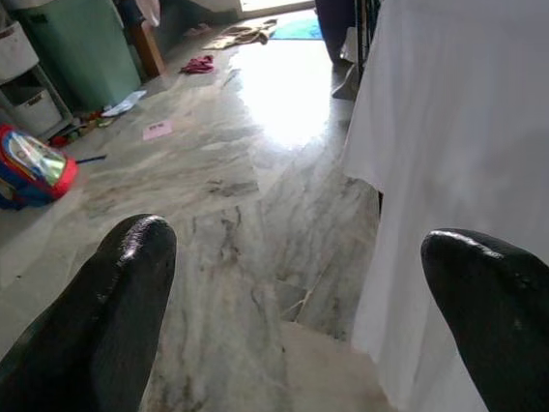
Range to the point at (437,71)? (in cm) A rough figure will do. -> Roughly 38cm.
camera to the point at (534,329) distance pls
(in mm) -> Roughly 63mm.
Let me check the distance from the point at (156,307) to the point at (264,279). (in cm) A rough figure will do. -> Roughly 94cm.
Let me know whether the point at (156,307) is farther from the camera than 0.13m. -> Nope.
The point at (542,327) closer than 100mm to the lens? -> Yep.
